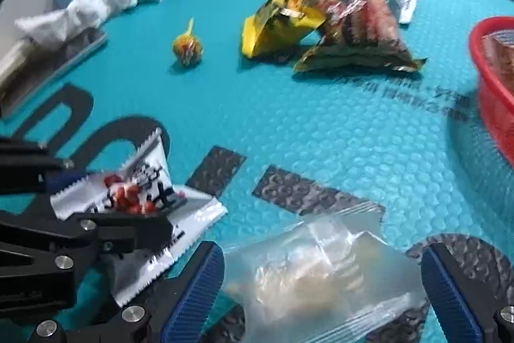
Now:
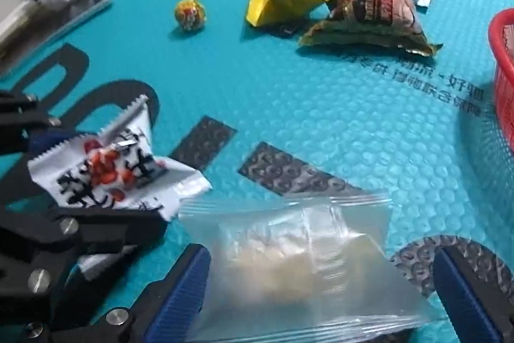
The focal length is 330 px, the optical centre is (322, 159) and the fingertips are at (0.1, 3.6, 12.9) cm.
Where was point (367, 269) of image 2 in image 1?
[379, 270]
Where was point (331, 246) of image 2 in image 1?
[341, 248]
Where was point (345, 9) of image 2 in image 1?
[334, 35]
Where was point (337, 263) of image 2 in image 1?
[350, 260]
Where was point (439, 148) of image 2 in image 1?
[432, 155]
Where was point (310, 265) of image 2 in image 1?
[327, 268]
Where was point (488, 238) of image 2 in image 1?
[485, 232]
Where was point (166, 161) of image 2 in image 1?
[185, 191]
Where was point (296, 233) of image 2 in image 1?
[310, 244]
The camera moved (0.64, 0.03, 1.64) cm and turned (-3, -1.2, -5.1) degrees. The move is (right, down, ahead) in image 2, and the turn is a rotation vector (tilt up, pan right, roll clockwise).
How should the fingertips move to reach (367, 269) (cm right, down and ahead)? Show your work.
In image 1: (379, 270)
Lens distortion: too large to triangulate
Depth by eye ≈ 12.9 cm
Right of the camera ≈ 1.8 cm
Down from the camera ≈ 4.5 cm
Offset = (right, down, depth) - fingertips = (1.8, 4.5, 12.9) - (0.1, 3.6, 12.9) = (1.7, 0.9, 0.0) cm
Between the fingers? yes
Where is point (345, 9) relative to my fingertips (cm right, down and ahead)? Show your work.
In image 1: (334, 35)
Lens distortion: too large to triangulate
Depth by eye ≈ 20.1 cm
Right of the camera ≈ 1.5 cm
Down from the camera ≈ -9.8 cm
Offset = (right, down, depth) - fingertips = (1.5, -9.8, 20.1) - (0.1, 3.6, 12.9) = (1.4, -13.4, 7.2) cm
Between the fingers? no
